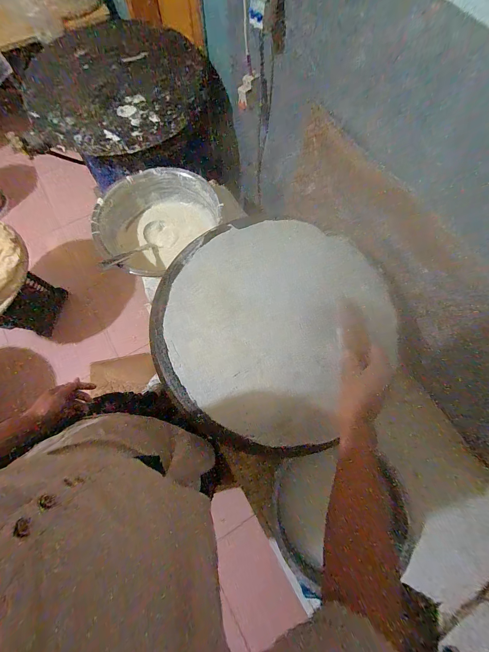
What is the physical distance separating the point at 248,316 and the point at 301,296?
0.123 meters

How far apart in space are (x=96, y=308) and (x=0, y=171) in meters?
1.059

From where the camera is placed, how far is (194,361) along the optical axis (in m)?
0.527

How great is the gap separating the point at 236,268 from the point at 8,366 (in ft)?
4.679

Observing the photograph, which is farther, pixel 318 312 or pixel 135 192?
pixel 135 192

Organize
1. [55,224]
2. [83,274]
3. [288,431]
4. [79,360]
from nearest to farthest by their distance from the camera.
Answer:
[288,431] < [79,360] < [83,274] < [55,224]

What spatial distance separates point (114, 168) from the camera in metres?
0.913

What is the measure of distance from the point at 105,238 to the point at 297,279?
654mm

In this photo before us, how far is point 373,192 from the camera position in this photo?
1.995 feet

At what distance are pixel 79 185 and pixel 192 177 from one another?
1.475m

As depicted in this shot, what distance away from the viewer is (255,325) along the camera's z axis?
0.541m

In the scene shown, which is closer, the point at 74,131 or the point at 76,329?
the point at 74,131

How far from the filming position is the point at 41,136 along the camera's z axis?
2.862 feet

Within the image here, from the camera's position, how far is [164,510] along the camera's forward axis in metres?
0.332

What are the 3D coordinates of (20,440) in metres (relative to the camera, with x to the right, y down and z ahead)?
(-0.411, 0.209, 0.463)

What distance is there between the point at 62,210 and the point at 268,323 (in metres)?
2.161

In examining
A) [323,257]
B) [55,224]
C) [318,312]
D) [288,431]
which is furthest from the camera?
[55,224]

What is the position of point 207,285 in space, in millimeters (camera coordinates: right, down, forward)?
(-85, -94, 584)

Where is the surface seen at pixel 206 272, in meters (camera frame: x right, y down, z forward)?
(-0.088, -0.125, 0.591)

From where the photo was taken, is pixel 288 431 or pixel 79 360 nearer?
pixel 288 431

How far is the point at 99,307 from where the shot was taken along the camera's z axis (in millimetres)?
1533

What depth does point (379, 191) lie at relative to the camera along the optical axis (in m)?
0.601

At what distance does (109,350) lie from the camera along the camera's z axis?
1.417m
